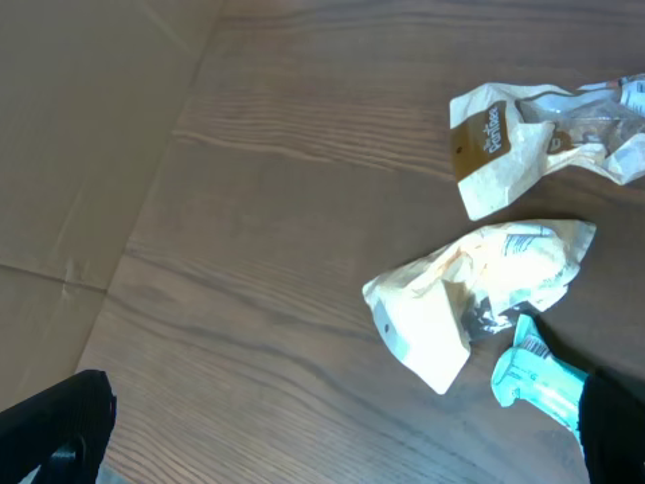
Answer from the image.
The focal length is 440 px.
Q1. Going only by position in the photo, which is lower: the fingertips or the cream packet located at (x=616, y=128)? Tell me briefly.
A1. In the photo, the fingertips appear lower than the cream packet located at (x=616, y=128).

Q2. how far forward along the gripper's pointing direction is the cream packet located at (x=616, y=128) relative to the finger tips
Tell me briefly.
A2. Looks like 30.3 cm.

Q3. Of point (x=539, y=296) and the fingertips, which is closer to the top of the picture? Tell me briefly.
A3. Point (x=539, y=296) is nearer the top of the picture than the fingertips.

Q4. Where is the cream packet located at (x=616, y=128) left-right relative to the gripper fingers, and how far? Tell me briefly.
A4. Probably 25.2 cm to the right.

